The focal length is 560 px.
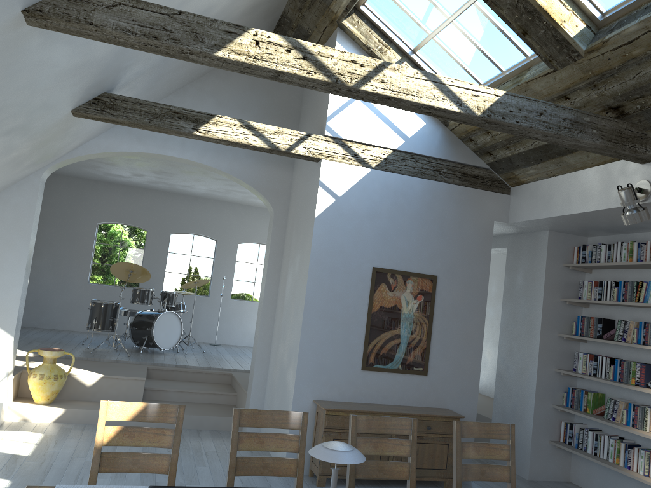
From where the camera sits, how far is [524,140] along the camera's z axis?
5437mm

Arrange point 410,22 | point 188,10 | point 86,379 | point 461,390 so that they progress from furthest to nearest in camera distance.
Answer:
point 86,379, point 461,390, point 410,22, point 188,10

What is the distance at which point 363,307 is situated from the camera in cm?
571

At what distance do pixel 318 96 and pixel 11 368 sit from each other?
4.41 metres

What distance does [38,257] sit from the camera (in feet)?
35.1

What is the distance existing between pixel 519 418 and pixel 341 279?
274 cm

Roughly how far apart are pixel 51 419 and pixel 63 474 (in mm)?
1713

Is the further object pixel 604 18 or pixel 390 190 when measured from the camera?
pixel 390 190

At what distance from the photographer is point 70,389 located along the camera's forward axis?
22.0ft

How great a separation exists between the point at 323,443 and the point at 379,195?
3.70 meters

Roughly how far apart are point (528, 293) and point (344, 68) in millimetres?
4066

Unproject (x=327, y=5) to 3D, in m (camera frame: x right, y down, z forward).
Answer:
(0.02, -2.37, 5.61)

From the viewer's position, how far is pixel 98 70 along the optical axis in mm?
4570

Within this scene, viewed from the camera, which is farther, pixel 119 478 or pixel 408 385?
pixel 408 385

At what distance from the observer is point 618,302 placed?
5610mm

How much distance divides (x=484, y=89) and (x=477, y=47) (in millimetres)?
1462

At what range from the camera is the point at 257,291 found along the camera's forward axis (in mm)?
11981

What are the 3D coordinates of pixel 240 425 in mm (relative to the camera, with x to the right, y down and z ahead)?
(-503, 1077, 3344)

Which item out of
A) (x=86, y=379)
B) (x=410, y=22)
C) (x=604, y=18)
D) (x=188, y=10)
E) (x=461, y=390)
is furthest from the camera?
(x=86, y=379)

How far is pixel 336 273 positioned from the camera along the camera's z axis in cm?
565

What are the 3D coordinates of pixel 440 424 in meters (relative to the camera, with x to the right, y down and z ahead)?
(1.12, 1.77, 5.52)

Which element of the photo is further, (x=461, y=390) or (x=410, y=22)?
(x=461, y=390)

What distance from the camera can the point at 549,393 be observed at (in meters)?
6.30
